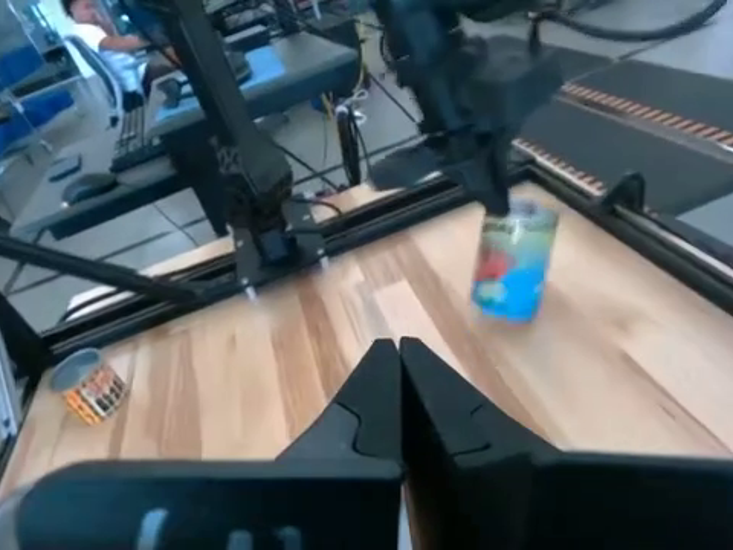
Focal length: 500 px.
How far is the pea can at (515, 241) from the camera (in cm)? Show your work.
True size: about 11.0 cm
Edge pixels: (500, 316), (524, 201)
Apparent size = sqrt((524 - 500)^2 + (316 - 201)^2) = 117 px
Distance from the camera = focal length * true size / apparent size = 500 * 11.0 / 117 = 47.0 cm
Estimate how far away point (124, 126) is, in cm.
134.0
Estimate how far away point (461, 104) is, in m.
0.383
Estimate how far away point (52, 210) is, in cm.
101.3
